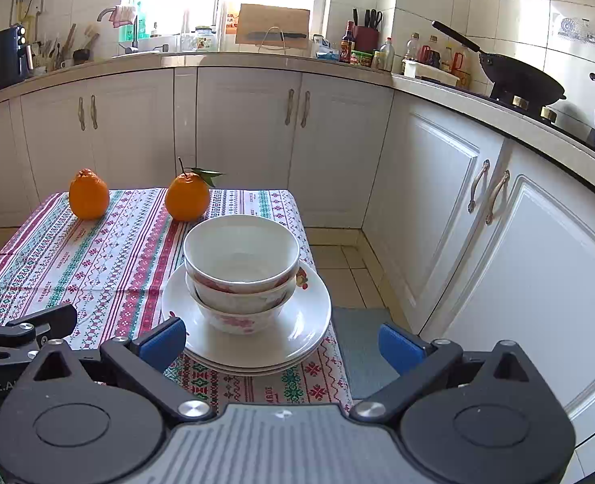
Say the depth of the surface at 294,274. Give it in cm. 26.5 cm.
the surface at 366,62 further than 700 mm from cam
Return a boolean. True
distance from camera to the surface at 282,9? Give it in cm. 116.6 cm.
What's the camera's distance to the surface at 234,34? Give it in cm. 118.2 cm.
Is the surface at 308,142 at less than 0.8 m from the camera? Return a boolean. False
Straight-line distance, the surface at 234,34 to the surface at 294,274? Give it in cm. 141.4 cm.
